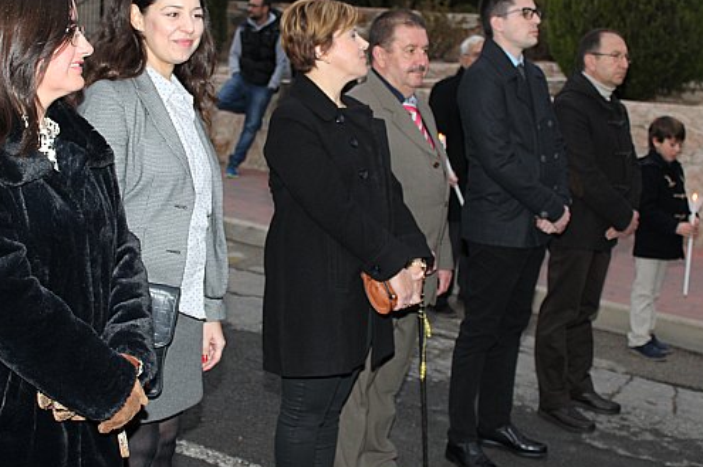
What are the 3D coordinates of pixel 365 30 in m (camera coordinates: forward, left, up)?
(18.10, -0.25, 3.60)

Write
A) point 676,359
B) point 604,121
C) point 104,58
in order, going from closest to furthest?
1. point 104,58
2. point 604,121
3. point 676,359

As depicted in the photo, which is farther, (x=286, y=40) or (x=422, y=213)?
(x=422, y=213)

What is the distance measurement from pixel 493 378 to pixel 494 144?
117 cm

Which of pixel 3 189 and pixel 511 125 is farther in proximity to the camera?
pixel 511 125

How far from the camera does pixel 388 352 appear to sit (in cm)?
407

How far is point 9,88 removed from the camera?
2326mm

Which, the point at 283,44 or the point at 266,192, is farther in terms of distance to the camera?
the point at 266,192

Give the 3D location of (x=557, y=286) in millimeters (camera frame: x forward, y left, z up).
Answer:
(5661, -1128, -288)

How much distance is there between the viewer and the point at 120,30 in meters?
3.25

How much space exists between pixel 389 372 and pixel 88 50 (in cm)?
245

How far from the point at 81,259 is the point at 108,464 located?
21.4 inches

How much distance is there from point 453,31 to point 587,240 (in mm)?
11590

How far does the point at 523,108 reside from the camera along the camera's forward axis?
487 cm

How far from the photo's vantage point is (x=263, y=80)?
12.1 meters

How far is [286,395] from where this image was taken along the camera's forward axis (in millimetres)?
3792

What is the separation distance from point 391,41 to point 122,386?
2604 mm

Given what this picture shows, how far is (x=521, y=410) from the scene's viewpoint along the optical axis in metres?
5.80

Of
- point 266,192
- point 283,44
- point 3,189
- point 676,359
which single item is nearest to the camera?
point 3,189

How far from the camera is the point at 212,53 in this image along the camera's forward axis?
3516mm

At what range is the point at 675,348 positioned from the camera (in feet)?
24.7

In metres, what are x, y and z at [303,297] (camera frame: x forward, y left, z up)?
(3.73, 0.18, -0.23)

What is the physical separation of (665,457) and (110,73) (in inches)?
142
